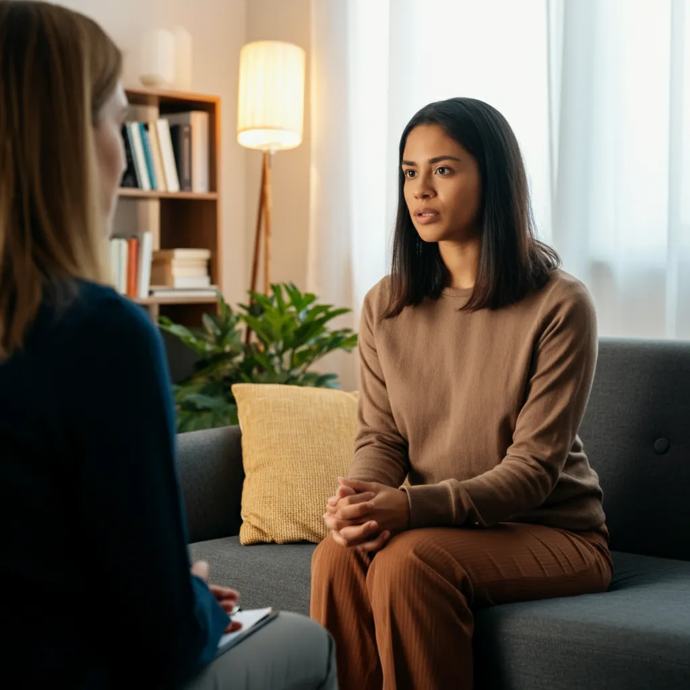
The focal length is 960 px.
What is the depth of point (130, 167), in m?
3.336
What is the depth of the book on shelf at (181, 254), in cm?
345.9
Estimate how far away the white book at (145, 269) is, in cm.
335.5
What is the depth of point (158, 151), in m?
3.379
